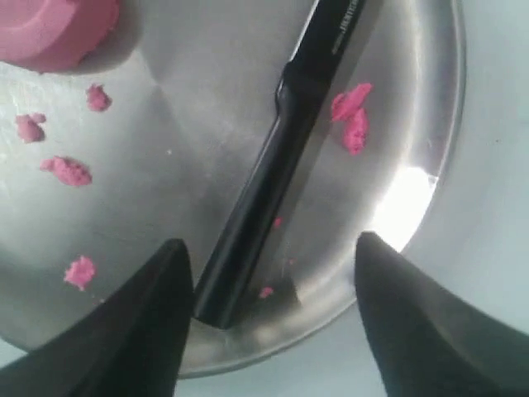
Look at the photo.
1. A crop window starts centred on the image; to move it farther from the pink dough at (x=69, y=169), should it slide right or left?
right
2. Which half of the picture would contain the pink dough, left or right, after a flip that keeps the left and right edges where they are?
left
